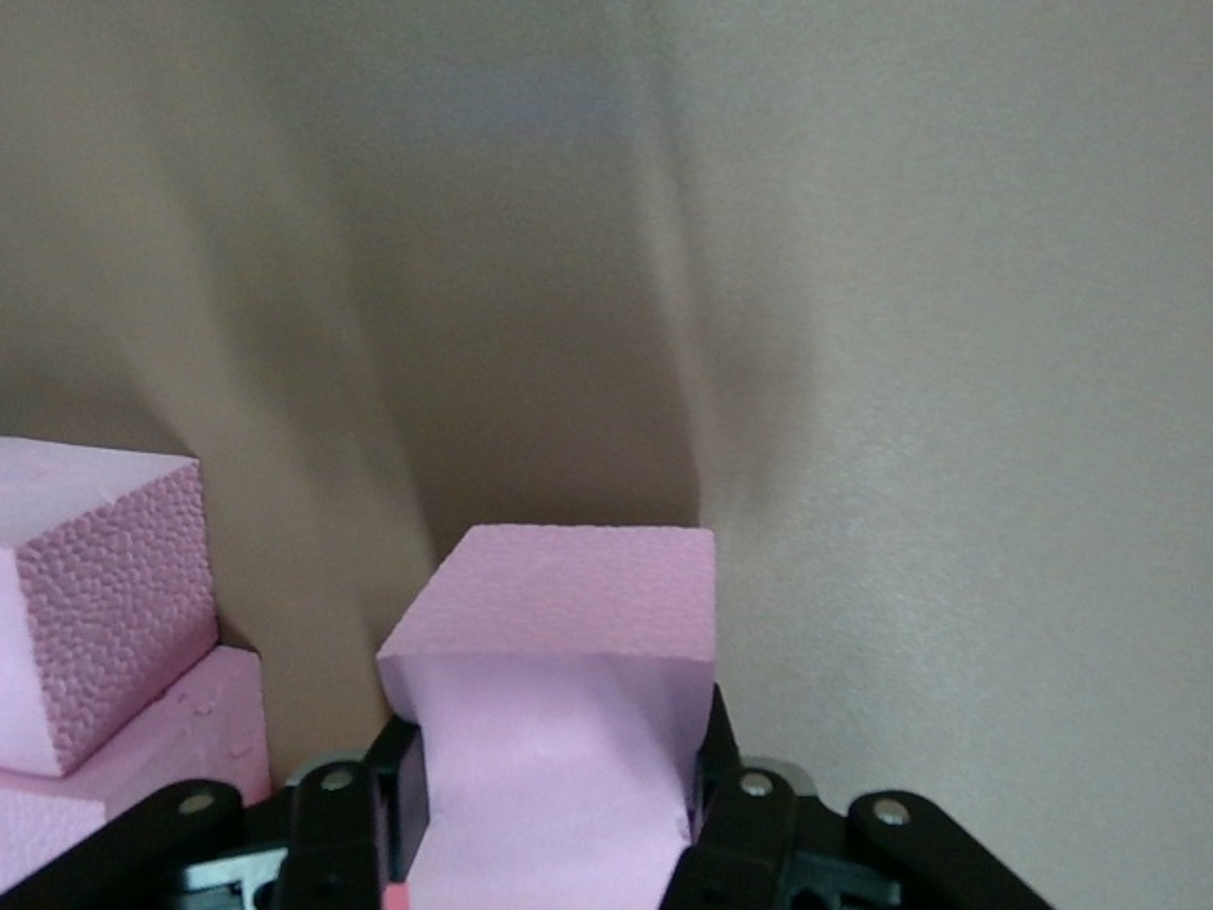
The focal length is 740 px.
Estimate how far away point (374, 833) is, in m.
0.097
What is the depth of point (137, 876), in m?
0.092
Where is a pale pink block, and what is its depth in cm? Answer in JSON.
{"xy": [107, 605], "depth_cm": 17.6}
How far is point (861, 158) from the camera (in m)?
0.157
